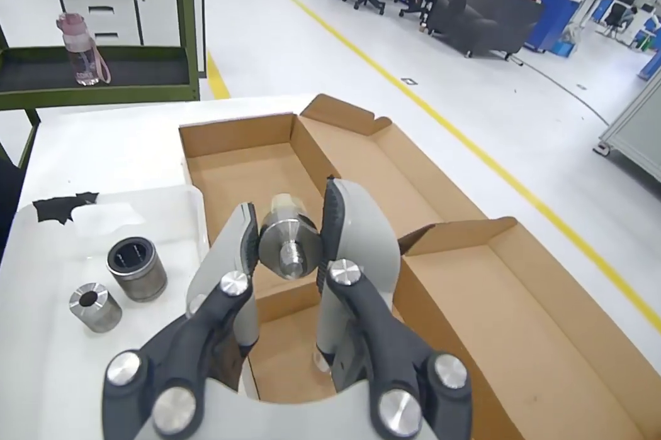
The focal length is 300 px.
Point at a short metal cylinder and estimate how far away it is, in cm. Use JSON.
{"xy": [94, 305], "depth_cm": 30.5}
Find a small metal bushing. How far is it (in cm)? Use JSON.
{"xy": [138, 278], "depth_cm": 32.3}
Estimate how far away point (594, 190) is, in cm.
165.7
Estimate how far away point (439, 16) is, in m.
3.013
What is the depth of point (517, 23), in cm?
268.4
